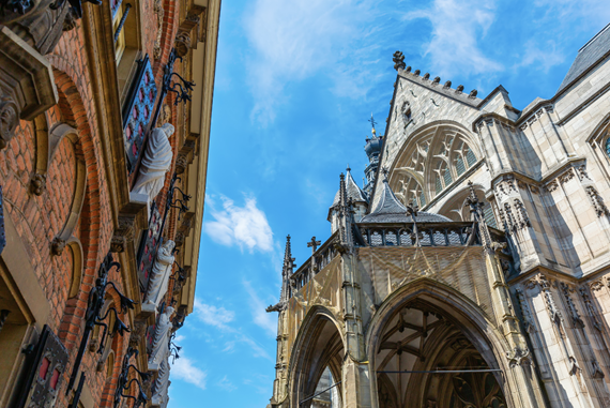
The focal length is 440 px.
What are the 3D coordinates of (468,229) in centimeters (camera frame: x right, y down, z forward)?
(456, 72, 1236)

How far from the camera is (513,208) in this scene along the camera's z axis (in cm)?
1259

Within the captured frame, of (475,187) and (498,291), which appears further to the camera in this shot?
(475,187)

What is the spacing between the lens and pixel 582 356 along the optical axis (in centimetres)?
981

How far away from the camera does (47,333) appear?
12.2 ft

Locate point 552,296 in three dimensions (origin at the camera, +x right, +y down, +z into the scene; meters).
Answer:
(5.94, 2.21, 10.61)

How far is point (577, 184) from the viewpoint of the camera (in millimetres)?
12807

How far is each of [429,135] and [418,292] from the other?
11.0 m

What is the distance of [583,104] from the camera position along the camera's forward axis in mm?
13748

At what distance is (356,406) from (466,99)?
14040 mm

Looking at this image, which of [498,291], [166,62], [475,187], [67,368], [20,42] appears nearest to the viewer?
[20,42]

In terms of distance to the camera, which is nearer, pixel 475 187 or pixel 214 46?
pixel 214 46

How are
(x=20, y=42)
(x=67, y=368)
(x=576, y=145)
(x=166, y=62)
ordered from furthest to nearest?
1. (x=576, y=145)
2. (x=166, y=62)
3. (x=67, y=368)
4. (x=20, y=42)

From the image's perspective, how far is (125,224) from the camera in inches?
216

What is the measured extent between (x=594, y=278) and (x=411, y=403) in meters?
6.63

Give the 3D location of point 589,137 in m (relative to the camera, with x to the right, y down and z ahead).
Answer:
(8.46, -1.97, 13.15)

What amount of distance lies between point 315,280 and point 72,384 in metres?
8.12

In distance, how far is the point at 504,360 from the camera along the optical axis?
32.1 ft

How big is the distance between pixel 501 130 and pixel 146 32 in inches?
482

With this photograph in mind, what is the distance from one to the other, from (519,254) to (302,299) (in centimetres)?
598

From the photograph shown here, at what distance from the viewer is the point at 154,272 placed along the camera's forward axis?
8807 millimetres

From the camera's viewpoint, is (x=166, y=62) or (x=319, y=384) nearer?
(x=166, y=62)

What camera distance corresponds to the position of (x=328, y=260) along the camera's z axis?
501 inches
